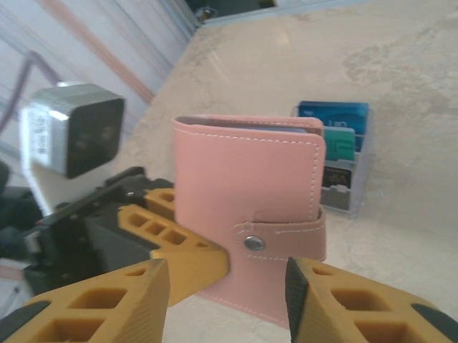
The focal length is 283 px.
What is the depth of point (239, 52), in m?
0.631
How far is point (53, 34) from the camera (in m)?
0.580
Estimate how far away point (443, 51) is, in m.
0.390
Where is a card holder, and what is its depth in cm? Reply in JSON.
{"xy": [247, 186], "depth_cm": 13.0}
